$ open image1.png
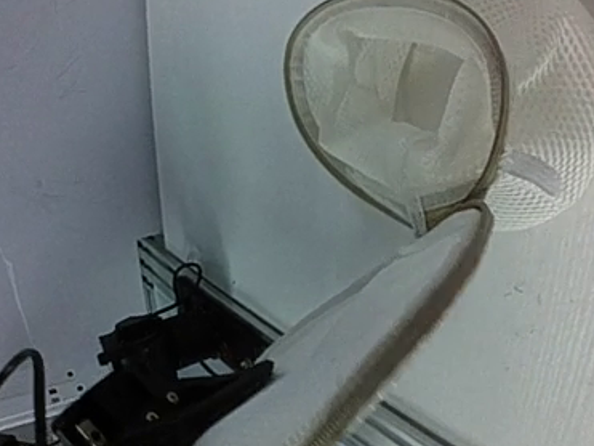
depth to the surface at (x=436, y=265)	147 mm
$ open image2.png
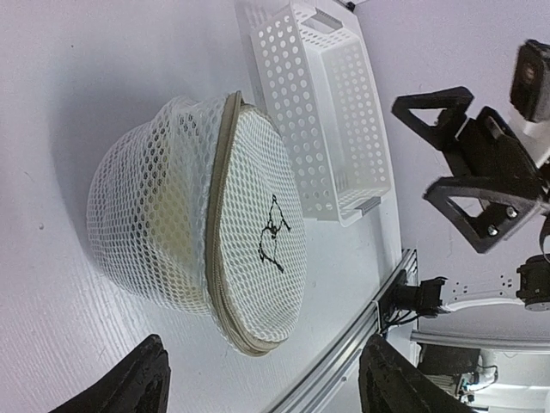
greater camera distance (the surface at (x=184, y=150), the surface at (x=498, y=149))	the surface at (x=498, y=149)
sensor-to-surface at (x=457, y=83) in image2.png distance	596 mm
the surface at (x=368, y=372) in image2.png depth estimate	88 mm
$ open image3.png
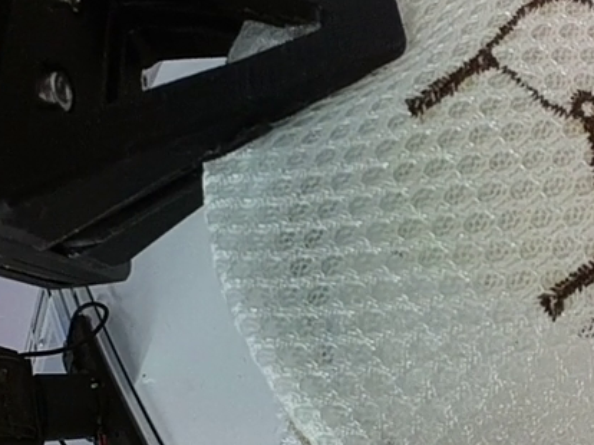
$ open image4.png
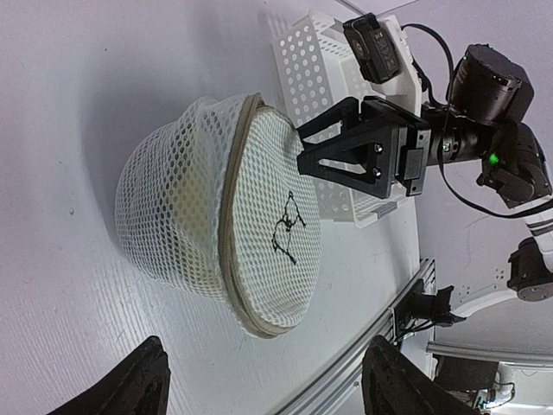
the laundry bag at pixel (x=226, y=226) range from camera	146 mm
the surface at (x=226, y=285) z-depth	147 mm
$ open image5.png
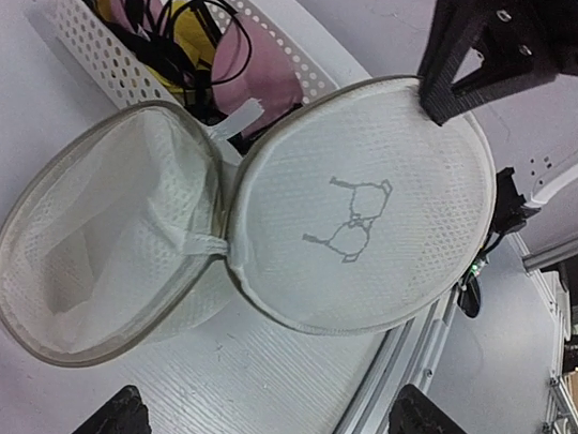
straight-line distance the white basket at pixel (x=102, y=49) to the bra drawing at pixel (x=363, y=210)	279 mm
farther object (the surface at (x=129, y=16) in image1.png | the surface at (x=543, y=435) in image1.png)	the surface at (x=129, y=16) in image1.png
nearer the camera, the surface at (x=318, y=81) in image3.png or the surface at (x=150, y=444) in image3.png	the surface at (x=318, y=81) in image3.png
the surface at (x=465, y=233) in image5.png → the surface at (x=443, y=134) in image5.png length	67 mm
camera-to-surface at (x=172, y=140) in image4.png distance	171 mm
